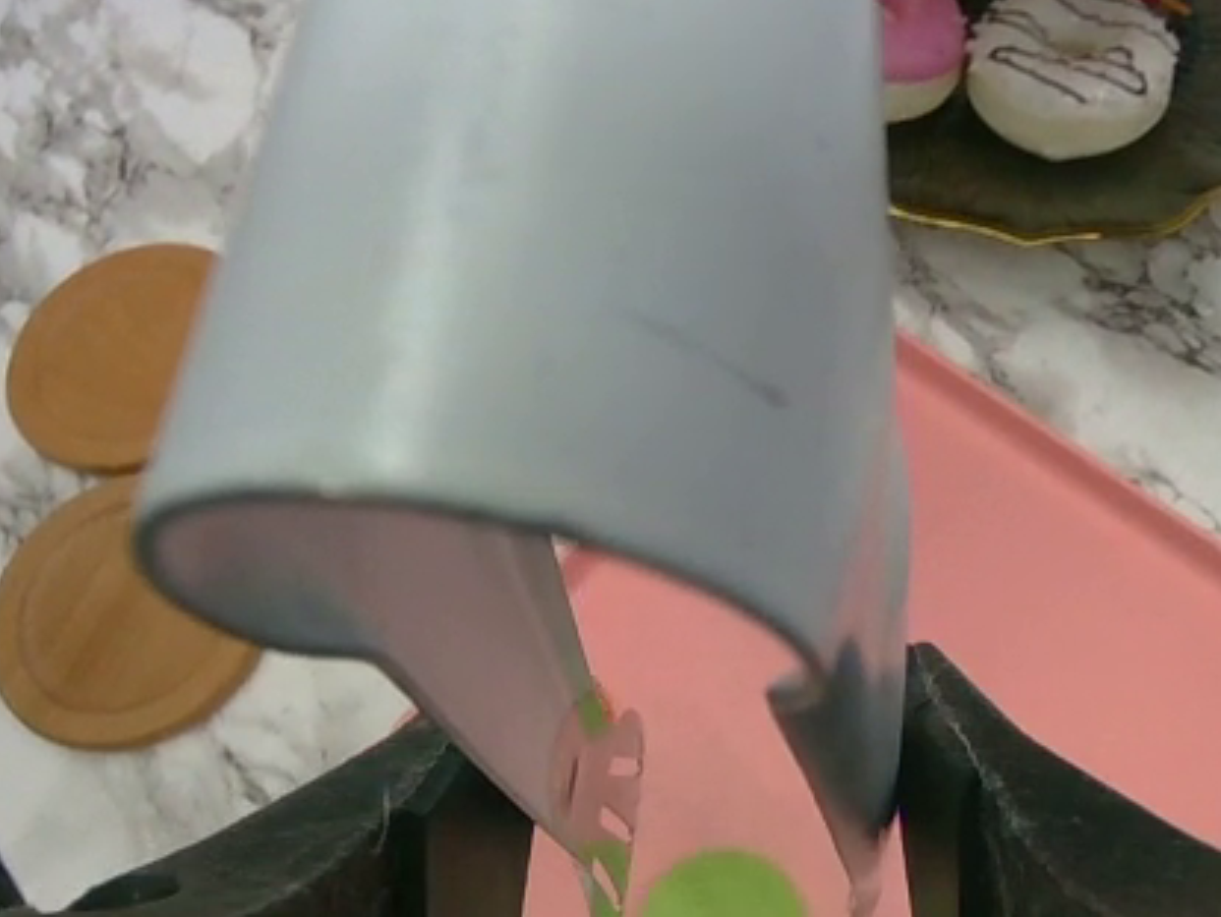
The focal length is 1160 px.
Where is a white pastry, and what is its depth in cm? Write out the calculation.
Location: (1072, 66)
Endpoints: (968, 73), (1172, 73)
Apparent size = 1172 - 968 = 204 px
Actual size ≈ 6.7 cm
Distance from the camera = focal length × actual size / apparent size = 1160 × 6.7 / 204 = 38.1 cm
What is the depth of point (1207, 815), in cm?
31.3
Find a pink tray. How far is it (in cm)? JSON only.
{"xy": [1110, 626], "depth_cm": 33.6}
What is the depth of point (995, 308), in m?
0.39
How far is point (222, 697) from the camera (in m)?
0.34
